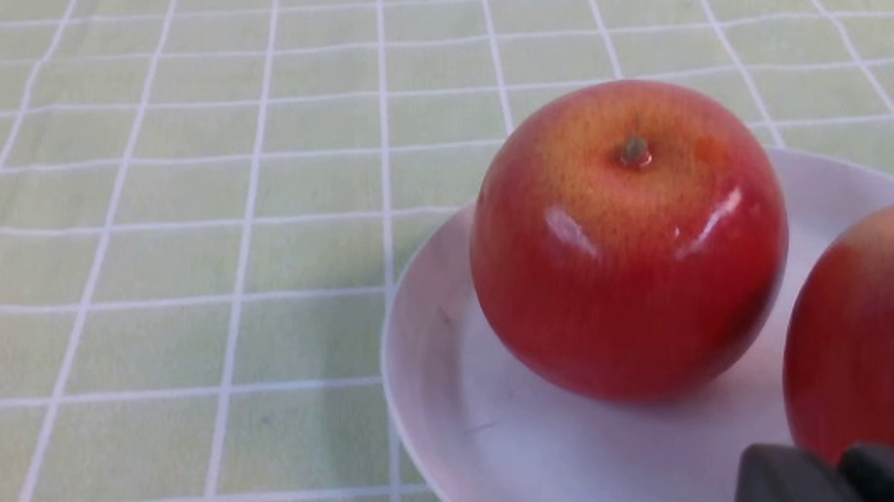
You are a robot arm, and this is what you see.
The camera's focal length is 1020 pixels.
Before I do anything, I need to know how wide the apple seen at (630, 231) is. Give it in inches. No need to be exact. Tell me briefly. Approximately 3 in.
